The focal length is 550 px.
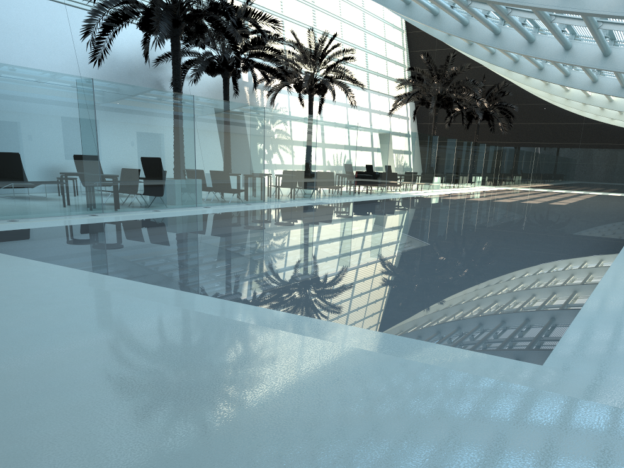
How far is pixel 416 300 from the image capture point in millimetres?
5471

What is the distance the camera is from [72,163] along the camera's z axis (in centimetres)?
1140

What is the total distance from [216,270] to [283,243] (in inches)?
99.3

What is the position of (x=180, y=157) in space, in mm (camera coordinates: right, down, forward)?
(-3185, -1794, 13879)

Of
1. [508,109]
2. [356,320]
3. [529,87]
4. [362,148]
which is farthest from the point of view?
[508,109]

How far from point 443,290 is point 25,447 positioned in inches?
180

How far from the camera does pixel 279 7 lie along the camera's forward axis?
1165 inches

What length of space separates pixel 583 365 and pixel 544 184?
3686 centimetres

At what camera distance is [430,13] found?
17.1 meters

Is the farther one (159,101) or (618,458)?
(159,101)

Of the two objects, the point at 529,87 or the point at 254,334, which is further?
the point at 529,87

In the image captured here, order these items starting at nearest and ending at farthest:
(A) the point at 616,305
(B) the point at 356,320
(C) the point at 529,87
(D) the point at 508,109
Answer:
(B) the point at 356,320 → (A) the point at 616,305 → (C) the point at 529,87 → (D) the point at 508,109

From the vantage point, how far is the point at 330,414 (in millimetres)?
2711

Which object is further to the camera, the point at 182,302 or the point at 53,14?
the point at 53,14

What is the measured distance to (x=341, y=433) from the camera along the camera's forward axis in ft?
8.24

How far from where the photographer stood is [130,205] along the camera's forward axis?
12.7 m

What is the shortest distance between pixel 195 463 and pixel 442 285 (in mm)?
4481

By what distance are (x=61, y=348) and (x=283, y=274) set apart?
3199mm

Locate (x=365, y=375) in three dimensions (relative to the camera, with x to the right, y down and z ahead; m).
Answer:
(0.33, 0.86, 3.28)

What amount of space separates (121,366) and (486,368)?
235 cm

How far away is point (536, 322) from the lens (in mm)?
4785

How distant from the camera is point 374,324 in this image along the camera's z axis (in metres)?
4.56

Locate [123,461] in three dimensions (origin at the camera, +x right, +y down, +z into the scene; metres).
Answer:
(-0.80, 0.95, 2.20)
